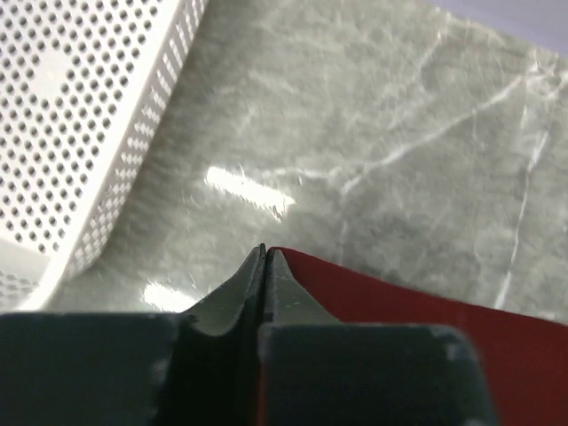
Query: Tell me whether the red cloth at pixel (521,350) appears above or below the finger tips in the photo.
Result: Below.
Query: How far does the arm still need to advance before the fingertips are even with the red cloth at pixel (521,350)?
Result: Approximately 0.3 in.
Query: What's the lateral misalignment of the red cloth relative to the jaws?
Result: Right: 7.3 in.
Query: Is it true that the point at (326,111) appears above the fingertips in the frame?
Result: Yes.
